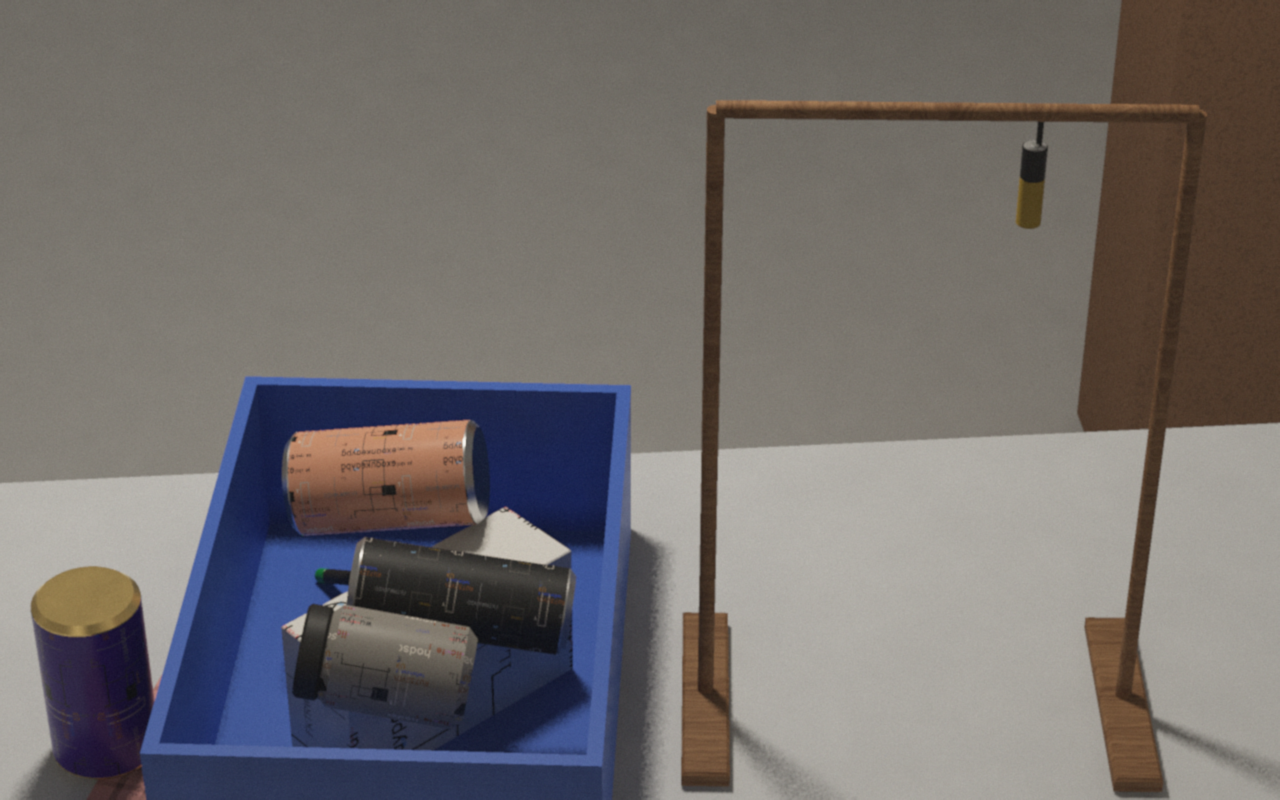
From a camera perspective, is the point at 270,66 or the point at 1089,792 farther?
the point at 270,66

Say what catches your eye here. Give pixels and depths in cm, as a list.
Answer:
- can (467, 592): 166.9 cm

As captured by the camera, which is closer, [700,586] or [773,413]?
[700,586]

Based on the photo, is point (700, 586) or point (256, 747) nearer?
point (256, 747)

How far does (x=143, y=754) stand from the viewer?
157.4cm

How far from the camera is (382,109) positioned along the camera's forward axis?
3966 millimetres

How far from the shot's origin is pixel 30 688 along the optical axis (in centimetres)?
180.5

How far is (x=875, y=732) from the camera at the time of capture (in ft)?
5.81

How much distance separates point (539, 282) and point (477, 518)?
1.83 m

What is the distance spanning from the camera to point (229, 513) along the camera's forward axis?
1.79 metres

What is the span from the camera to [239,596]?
6.008ft

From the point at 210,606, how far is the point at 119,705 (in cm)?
8.2

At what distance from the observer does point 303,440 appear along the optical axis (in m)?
1.77

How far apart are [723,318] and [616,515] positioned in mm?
1771

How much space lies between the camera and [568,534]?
6.349 ft

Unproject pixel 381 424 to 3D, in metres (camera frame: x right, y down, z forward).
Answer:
(-0.175, 0.017, 1.894)

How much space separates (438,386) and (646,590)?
0.644 feet

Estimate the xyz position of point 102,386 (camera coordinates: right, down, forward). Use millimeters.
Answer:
(-651, -16, 3390)
